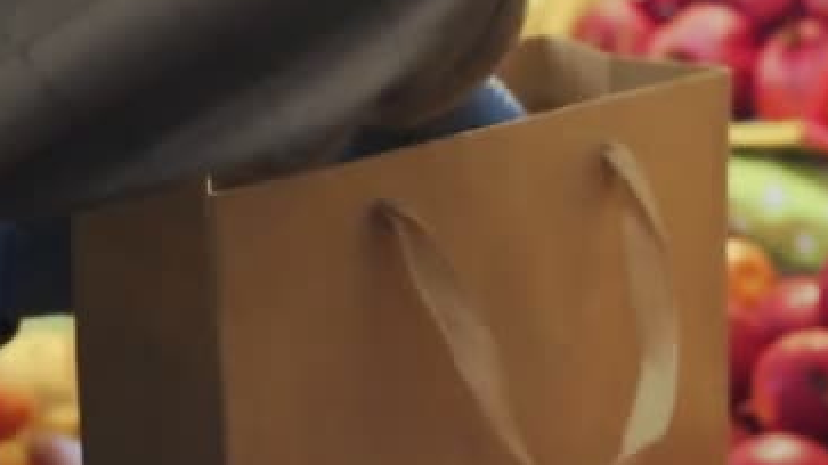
The paper bag handle at (x=486, y=349) — how wide is it in reality? No need to be exact. Reply in plain English.
Answer: In reality, the paper bag handle at (x=486, y=349) is 12 cm wide.
How far back from the lens is the paper bag handle at (x=486, y=349)? No need to be exact. Reply in plain English.
Answer: Along the camera's viewing axis, the paper bag handle at (x=486, y=349) is 113 cm out.
